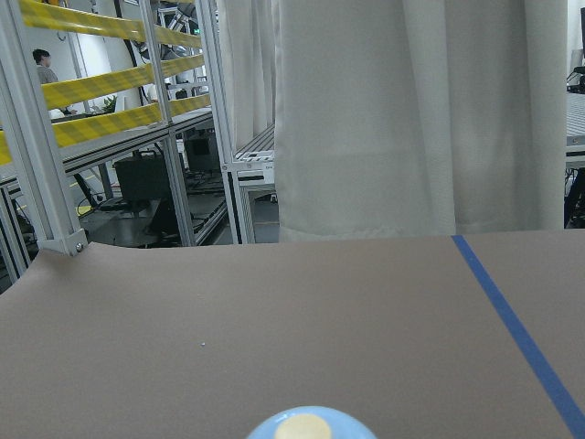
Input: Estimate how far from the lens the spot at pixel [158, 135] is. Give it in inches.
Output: roughly 79.3 in
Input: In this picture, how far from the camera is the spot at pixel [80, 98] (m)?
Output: roughly 1.506 m
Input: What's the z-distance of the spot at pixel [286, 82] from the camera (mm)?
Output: roughly 917 mm
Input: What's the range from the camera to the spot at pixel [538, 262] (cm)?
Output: roughly 33.7 cm
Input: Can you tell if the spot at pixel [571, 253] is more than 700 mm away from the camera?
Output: no
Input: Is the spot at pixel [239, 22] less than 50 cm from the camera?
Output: no
